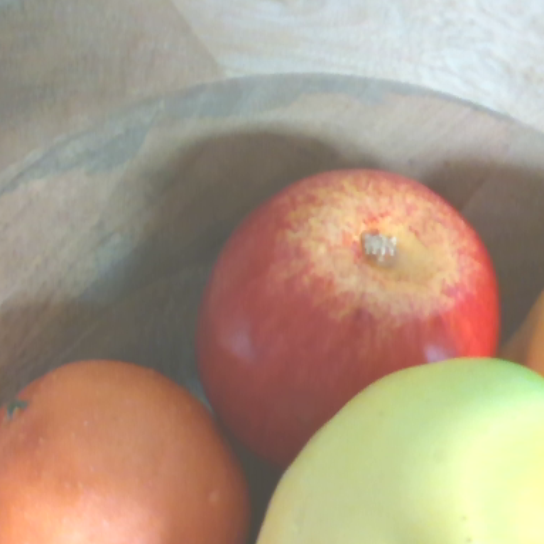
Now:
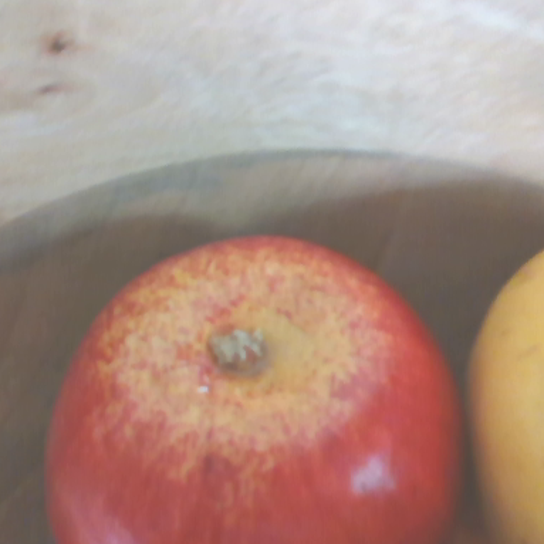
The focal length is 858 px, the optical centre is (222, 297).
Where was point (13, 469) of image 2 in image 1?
[152, 269]
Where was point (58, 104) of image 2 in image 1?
[299, 4]
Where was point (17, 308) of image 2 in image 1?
[205, 147]
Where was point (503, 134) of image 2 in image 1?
out of view
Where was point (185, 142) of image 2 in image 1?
[369, 62]
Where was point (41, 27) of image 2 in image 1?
out of view
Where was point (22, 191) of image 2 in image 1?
[247, 59]
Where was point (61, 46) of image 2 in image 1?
out of view
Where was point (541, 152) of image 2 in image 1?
out of view
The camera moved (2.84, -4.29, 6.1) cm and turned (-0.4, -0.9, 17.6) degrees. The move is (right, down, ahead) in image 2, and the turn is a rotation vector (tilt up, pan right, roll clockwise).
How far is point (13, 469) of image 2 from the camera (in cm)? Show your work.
In image 1: (152, 269)
Lens distortion: small
With the camera's turn undone = (152, 269) rotated by (0.4, 0.9, -17.6) degrees = (159, 284)
Disparity in y = 284 - 469 = -185 px
Pixels from centre = 284 - 297 = -13 px
Depth = (focal length · move down - pixels from centre · move ahead) / disparity = (858 · (-4.29) - (-13) · 6.1) / (-185) = (-3680.82 - (-79.3)) / (-185) = -3601.52 / (-185) = 19.5 cm
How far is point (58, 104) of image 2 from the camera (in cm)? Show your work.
In image 1: (299, 4)
Lens distortion: small
With the camera's turn undone = (299, 4) rotated by (0.4, 0.9, -17.6) degrees = (219, -14)
Disparity in x = 219 - 58 = 161 px
Pixels from centre = 219 - 222 = -3 px
Depth = (focal length · move right - pixels from centre · move ahead) / disparity = (858 · 2.84 - (-3) · 6.1) / 161 = (2436.72 - (-18.3)) / 161 = 2455.02 / 161 = 15.2 cm
